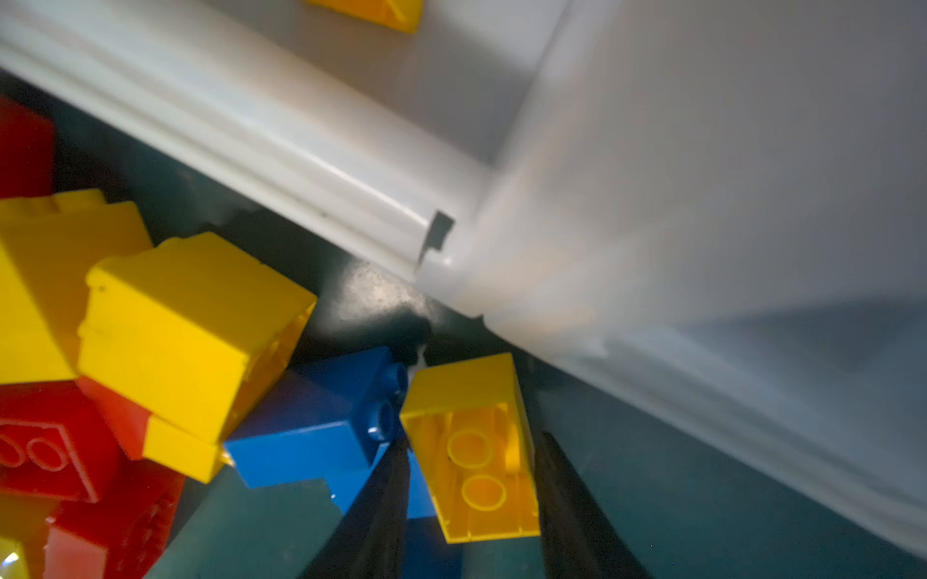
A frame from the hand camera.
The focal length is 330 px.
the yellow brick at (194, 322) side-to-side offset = 6.1 centimeters left
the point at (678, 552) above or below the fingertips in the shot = Below
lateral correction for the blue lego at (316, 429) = Left
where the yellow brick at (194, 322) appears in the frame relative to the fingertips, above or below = Above
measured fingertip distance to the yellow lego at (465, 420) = 1.4 centimeters
